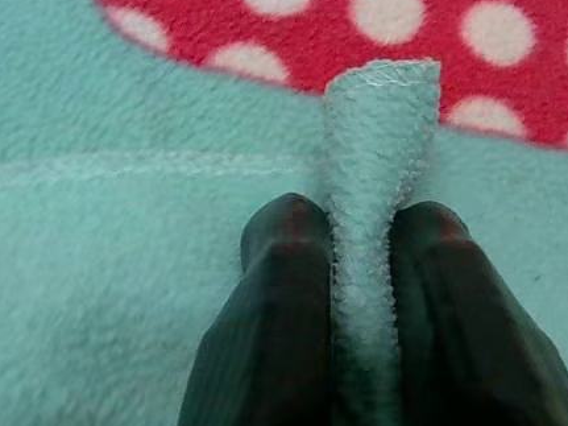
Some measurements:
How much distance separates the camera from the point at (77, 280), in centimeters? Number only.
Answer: 9.1
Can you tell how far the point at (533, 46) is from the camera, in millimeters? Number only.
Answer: 116
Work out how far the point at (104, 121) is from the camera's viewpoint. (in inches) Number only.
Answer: 4.0
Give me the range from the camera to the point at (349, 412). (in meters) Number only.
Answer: 0.078
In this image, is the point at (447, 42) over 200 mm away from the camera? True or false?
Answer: false
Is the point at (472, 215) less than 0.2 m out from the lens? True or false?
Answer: true
